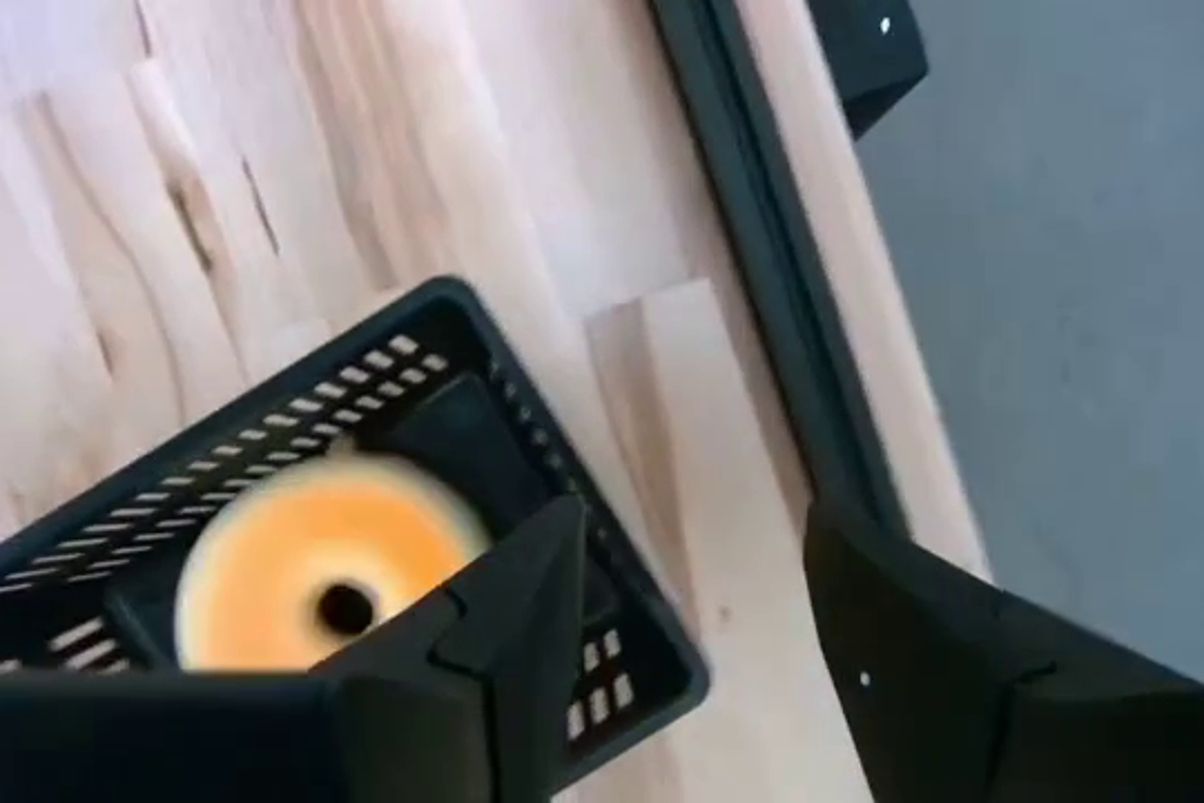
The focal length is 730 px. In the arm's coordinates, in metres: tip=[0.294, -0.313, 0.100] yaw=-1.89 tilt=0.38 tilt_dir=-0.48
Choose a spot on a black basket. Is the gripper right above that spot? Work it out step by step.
Black basket: pixel (56, 603)
Spot straight below the gripper: (641, 474)
Gap right in the picture ~ -0.158 m
Gap up in the picture ~ -0.033 m
Picture right, in the arm's axes = (cos(yaw), sin(yaw)) = (cos(-1.89), sin(-1.89)) = (-0.314, -0.949)
Picture up, in the arm's axes = (-sin(yaw), cos(yaw)) = (0.949, -0.314)
Move = gap right * picture right + gap up * picture up = -0.158 * (-0.314, -0.949) + (-0.033) * (0.949, -0.314) = (0.018, 0.160) m
Goal = tip + move = (0.294, -0.313) + (0.018, 0.160) = (0.312, -0.153) m
Length of the move = sqrt(0.018**2 + 0.160**2) = 0.161 m
Lined up (within 0.02 m)? 0.161 >= 0.02, so no
